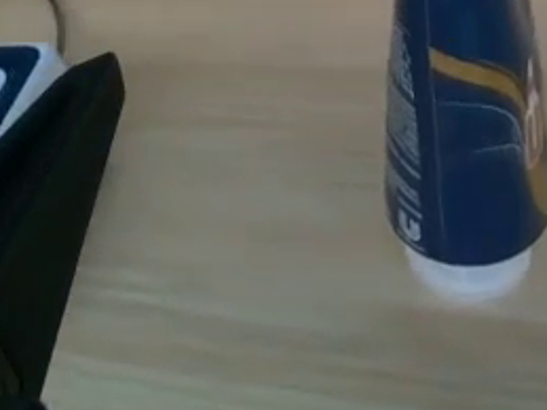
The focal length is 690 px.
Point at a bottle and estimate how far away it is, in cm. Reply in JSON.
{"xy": [465, 178], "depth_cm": 19.0}
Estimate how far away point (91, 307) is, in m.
0.267
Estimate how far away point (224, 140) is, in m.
0.334
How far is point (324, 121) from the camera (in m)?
0.334
